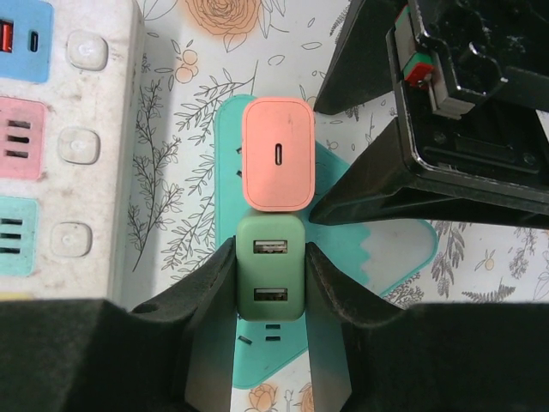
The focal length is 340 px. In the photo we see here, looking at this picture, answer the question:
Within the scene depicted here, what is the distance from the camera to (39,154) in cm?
14.5

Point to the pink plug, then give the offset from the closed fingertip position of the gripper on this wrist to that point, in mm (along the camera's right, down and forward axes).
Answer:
(278,154), offset (3, -38, -23)

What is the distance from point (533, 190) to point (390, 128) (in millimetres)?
44

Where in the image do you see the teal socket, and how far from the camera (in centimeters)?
(19, 234), 14.7 centimeters

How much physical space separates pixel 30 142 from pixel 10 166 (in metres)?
0.013

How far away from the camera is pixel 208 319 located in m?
0.063

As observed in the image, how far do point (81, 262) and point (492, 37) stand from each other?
0.175m

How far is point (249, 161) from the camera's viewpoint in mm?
127

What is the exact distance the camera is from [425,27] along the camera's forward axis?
96 mm

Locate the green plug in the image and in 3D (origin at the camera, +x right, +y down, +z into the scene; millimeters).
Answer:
[270, 279], at (-2, 28, 125)

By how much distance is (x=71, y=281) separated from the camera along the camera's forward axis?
15.2cm

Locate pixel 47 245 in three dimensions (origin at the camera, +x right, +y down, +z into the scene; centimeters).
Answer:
(-10.1, 1.8, 14.8)

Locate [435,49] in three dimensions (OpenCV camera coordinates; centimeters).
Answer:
(4.6, -4.5, 9.7)

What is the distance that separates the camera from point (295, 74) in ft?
0.667

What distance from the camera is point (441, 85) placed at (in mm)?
94

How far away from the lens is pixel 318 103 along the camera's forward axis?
0.198 m

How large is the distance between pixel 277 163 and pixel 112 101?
0.276 ft

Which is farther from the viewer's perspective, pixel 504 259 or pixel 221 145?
pixel 504 259

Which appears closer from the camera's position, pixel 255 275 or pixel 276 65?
pixel 255 275
